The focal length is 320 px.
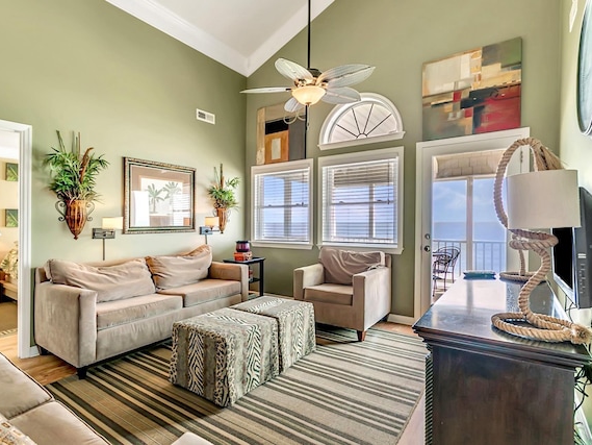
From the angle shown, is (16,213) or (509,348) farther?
(16,213)

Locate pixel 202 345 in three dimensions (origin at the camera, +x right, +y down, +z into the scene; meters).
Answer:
(-0.68, 0.89, 2.32)

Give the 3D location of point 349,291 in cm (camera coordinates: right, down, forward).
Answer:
(60, 78, 371)

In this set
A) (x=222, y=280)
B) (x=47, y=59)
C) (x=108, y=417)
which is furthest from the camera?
(x=222, y=280)

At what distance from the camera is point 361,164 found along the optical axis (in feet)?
14.8

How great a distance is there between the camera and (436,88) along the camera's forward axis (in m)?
3.96

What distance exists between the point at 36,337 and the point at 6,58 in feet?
8.65

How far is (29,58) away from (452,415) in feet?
14.2

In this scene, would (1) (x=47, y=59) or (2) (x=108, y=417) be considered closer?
(2) (x=108, y=417)

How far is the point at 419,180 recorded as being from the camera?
4060mm

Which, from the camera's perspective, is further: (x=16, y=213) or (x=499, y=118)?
(x=16, y=213)

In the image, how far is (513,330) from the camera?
1190mm

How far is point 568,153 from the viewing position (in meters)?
2.77

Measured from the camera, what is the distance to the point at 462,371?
4.05 ft

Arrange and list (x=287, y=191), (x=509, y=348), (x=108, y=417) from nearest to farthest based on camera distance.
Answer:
(x=509, y=348), (x=108, y=417), (x=287, y=191)

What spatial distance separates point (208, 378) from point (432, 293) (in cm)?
291

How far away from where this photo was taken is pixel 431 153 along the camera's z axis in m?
3.99

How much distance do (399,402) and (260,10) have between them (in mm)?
5067

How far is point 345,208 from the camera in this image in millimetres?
4688

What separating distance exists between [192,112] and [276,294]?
10.1ft

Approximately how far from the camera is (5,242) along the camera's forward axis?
5356 millimetres

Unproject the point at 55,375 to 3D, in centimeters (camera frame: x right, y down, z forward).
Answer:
(-203, 129, 264)

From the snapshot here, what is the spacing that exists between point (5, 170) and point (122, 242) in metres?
3.45
